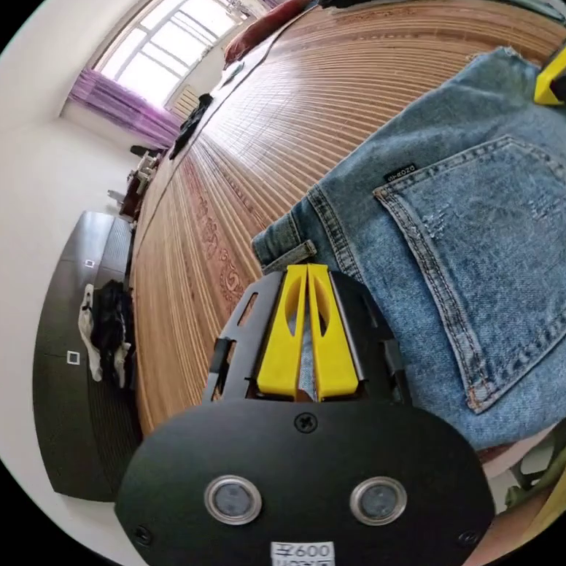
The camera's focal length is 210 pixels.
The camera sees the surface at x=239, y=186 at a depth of 522mm.
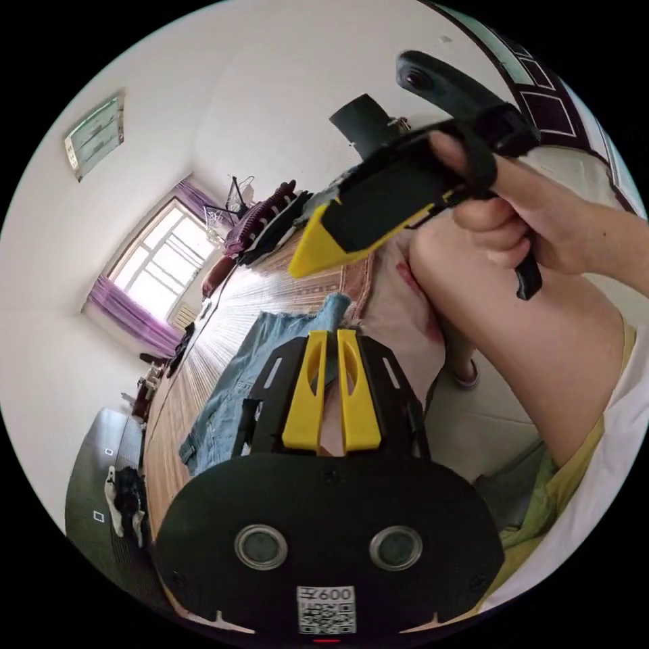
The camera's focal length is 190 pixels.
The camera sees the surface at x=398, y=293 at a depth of 383mm.
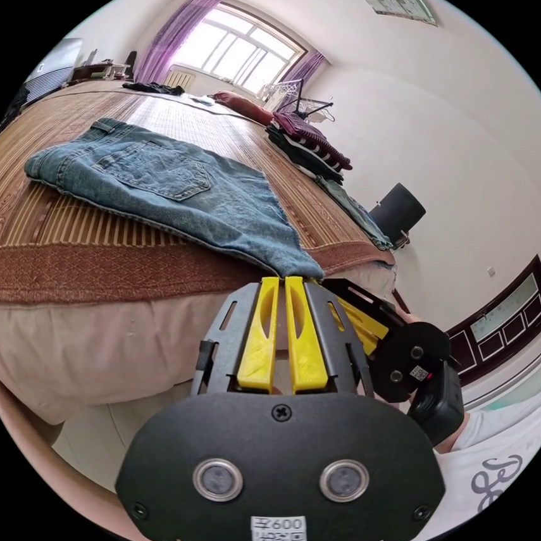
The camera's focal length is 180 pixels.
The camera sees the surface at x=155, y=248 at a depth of 272mm.
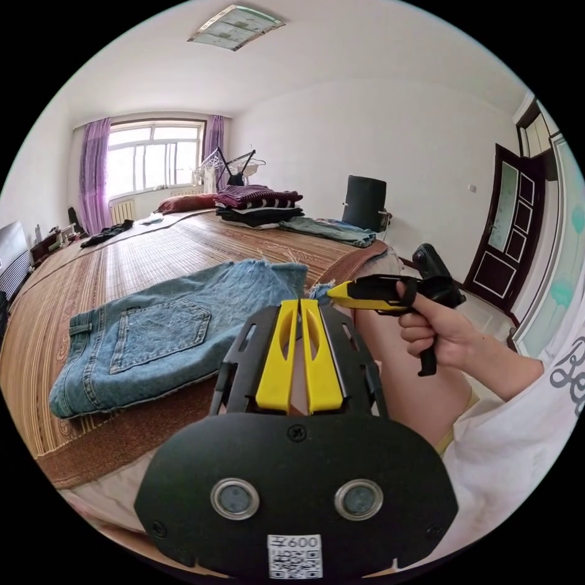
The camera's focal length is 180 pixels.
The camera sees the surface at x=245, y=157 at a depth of 3667mm.
